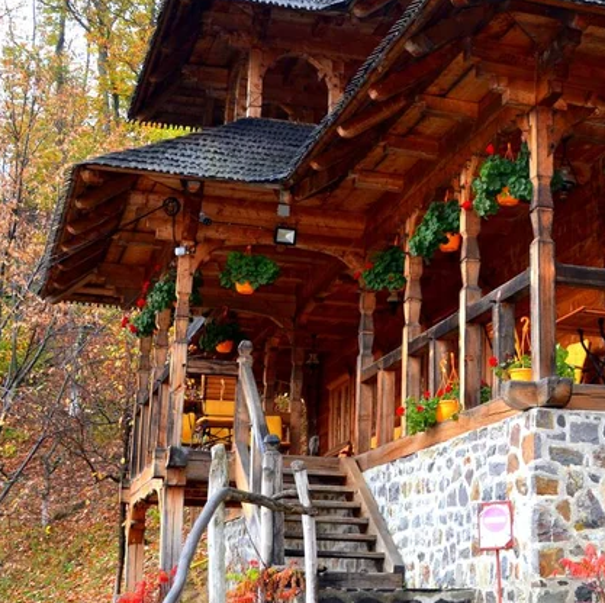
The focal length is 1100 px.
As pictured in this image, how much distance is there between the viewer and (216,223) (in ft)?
40.9

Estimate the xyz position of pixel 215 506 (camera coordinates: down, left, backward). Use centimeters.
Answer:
(127, 54, -681)

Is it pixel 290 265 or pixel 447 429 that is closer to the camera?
pixel 447 429

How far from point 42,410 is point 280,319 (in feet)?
21.4

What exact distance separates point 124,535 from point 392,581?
9830 mm

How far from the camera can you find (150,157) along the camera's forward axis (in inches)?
461

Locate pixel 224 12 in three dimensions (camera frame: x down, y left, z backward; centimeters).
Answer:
(-372, 100, -1424)

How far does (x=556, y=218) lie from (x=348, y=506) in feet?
13.4

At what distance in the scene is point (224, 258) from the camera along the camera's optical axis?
14.4 metres

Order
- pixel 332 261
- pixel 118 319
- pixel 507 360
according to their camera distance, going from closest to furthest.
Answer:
pixel 507 360 → pixel 332 261 → pixel 118 319

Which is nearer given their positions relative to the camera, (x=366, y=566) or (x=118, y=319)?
(x=366, y=566)

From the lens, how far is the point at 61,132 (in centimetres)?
1900

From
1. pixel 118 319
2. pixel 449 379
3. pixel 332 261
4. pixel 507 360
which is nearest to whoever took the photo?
pixel 507 360

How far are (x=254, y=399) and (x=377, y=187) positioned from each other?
2.86 metres

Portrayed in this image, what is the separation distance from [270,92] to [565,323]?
23.3 feet

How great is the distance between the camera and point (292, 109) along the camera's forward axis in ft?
53.6

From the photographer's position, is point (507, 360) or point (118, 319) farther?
point (118, 319)

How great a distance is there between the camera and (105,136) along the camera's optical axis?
23487 mm

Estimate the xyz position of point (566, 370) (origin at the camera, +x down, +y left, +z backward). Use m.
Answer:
(0.54, -2.07, -8.51)

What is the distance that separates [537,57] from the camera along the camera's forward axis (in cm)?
878

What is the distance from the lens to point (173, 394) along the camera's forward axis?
11968mm

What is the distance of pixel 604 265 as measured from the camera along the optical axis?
449 inches

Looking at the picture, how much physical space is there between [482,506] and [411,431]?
7.61ft
